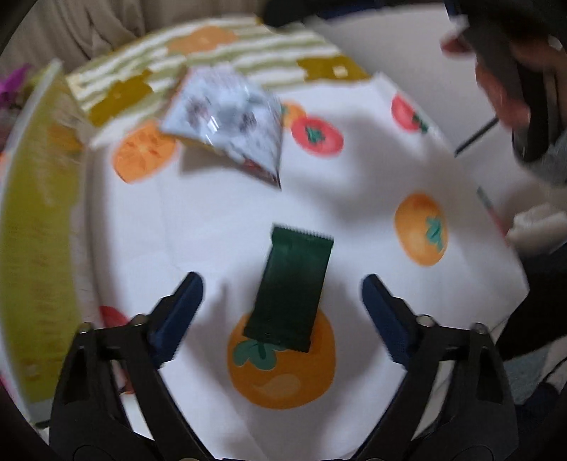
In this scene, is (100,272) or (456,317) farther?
(456,317)

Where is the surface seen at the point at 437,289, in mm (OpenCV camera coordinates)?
(157, 75, 174)

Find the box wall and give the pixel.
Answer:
(35, 213)

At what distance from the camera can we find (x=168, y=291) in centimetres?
14.4

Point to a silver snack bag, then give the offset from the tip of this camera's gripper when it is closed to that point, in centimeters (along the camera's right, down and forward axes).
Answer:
(230, 121), offset (-4.2, -11.1, 2.9)

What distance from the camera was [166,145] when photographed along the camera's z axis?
0.192m

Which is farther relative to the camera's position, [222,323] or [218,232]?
[218,232]

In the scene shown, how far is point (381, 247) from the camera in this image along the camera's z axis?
0.184 m

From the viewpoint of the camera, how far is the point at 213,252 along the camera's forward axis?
162mm

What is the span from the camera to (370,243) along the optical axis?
0.184m

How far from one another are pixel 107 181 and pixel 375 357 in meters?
0.304

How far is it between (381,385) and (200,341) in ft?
0.514

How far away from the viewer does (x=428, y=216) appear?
0.204 metres

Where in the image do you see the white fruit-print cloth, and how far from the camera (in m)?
[354, 213], 0.193 m

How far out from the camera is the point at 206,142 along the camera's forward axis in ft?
0.508

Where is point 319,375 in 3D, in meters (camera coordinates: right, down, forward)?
(0.028, 0.124, 0.136)

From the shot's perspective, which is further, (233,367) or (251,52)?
(251,52)

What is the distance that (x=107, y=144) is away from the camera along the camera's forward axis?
0.185 metres

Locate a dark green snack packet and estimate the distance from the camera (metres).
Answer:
(291, 290), 0.156 metres

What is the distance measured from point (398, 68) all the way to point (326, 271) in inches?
32.96

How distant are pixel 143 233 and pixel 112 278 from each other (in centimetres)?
5.1
